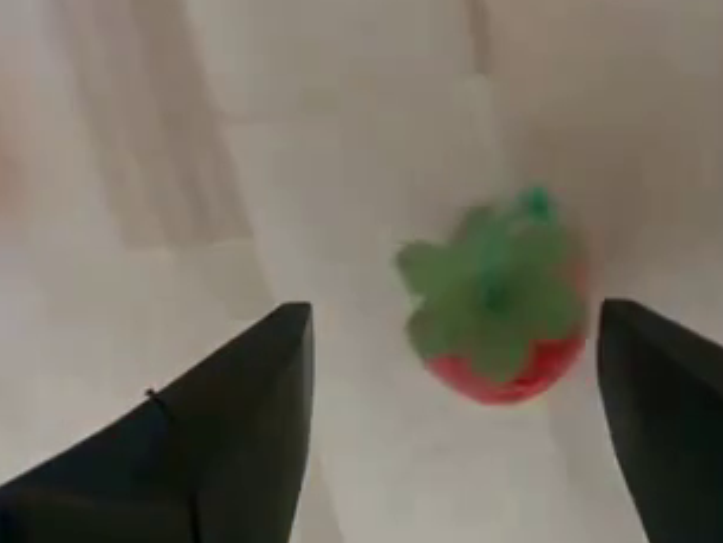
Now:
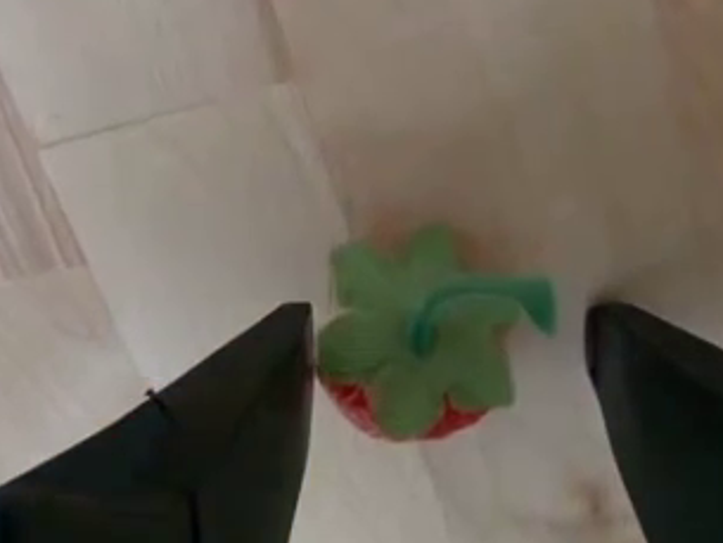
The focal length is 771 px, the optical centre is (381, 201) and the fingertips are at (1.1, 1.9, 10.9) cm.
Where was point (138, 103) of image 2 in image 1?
[334, 84]
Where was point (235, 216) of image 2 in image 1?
[410, 196]
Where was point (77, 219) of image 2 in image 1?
[250, 193]
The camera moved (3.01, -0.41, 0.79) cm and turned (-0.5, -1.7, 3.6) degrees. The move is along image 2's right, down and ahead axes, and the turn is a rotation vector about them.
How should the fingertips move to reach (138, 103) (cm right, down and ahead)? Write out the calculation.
In image 1: (334, 84)
Lens distortion: small
With the camera's turn undone = (334, 84) rotated by (0.5, 1.7, -3.6) degrees = (349, 80)
Disparity in x = 349 - 138 = 211 px
Pixels from centre = 349 - 381 = -32 px
Depth = (focal length × move right - pixels from centre × move ahead) / disparity = (771 × 3.01 - (-32) × 0.79) / 211 = (2320.71 - (-25.28)) / 211 = 2345.99 / 211 = 11.1 cm
Right of the camera = (x - centre x) × depth / focal length = (138 - 381) × 11.1 / 771 = -3.5 cm
Down from the camera = (y - centre y) × depth / focal length = (103 - 201) × 11.1 / 771 = -1.4 cm
Offset = (right, down, depth) - fingertips = (-3.5, -1.4, 11.1) - (1.1, 1.9, 10.9) = (-4.6, -3.3, 0.2) cm
Would the fingertips close on that exact spot? no
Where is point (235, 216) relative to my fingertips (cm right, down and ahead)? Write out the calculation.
In image 1: (410, 196)
Lens distortion: small
With the camera's turn undone = (410, 196) rotated by (0.5, 1.7, -3.6) degrees = (432, 187)
Disparity in x = 432 - 235 = 197 px
Pixels from centre = 432 - 381 = 51 px
Depth = (focal length × move right - pixels from centre × move ahead) / disparity = (771 × 3.01 - 51 × 0.79) / 197 = (2320.71 - 40.29) / 197 = 2280.42 / 197 = 11.6 cm
Right of the camera = (x - centre x) × depth / focal length = (235 - 381) × 11.6 / 771 = -2.2 cm
Down from the camera = (y - centre y) × depth / focal length = (216 - 201) × 11.6 / 771 = 0.2 cm
Offset = (right, down, depth) - fingertips = (-2.2, 0.2, 11.6) - (1.1, 1.9, 10.9) = (-3.3, -1.7, 0.7) cm
Would the fingertips close on that exact spot? maybe
